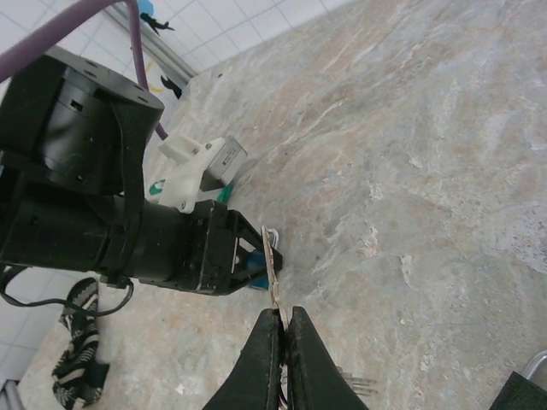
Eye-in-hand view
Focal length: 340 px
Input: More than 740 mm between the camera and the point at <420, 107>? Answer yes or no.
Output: No
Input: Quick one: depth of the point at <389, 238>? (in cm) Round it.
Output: 26 cm
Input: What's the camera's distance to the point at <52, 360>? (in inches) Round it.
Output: 21 in
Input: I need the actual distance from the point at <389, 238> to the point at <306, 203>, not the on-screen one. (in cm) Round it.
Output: 10 cm
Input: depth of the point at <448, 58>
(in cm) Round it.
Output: 31 cm
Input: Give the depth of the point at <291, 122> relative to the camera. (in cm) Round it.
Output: 43 cm
